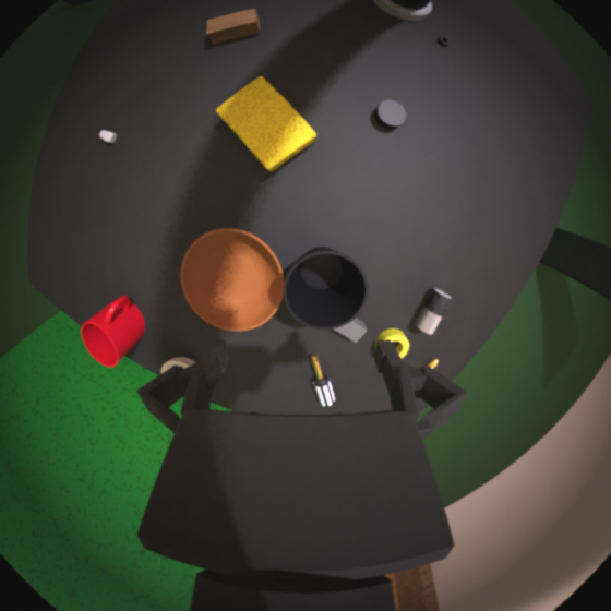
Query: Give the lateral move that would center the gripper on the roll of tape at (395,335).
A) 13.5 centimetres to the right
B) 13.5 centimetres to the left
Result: A) 13.5 centimetres to the right
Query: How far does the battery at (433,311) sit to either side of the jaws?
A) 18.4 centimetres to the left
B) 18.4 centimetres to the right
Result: B) 18.4 centimetres to the right
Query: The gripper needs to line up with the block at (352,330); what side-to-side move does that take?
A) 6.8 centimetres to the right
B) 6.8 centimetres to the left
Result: A) 6.8 centimetres to the right
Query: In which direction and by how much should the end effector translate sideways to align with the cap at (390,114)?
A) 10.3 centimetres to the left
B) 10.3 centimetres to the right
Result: B) 10.3 centimetres to the right
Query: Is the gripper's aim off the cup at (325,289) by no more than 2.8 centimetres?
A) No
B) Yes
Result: A) No
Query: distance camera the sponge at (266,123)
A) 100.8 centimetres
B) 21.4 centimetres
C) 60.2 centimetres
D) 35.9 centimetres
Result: B) 21.4 centimetres
